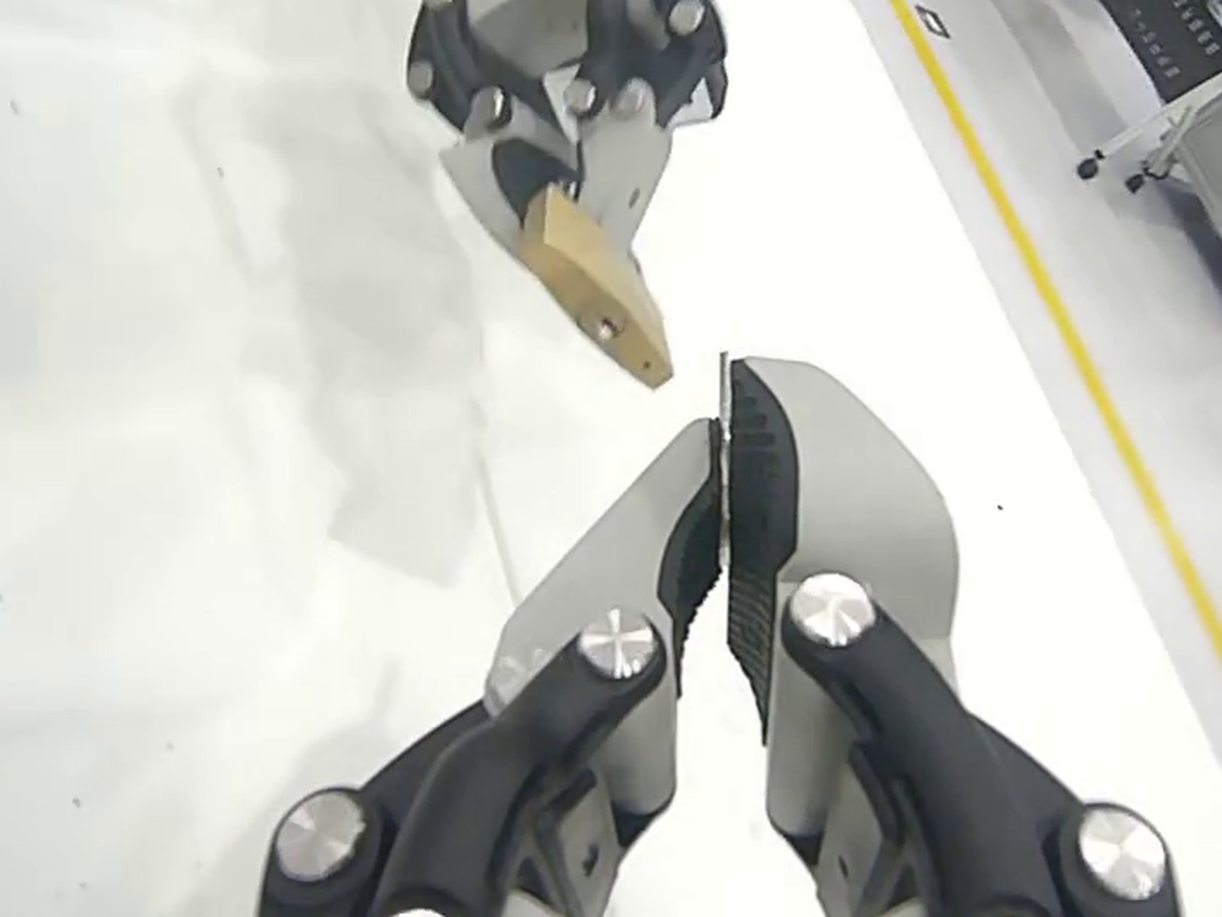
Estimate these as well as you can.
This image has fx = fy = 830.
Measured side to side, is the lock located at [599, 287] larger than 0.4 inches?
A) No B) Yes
B)
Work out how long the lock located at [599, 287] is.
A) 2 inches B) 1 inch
A)
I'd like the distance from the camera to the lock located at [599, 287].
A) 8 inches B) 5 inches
A)
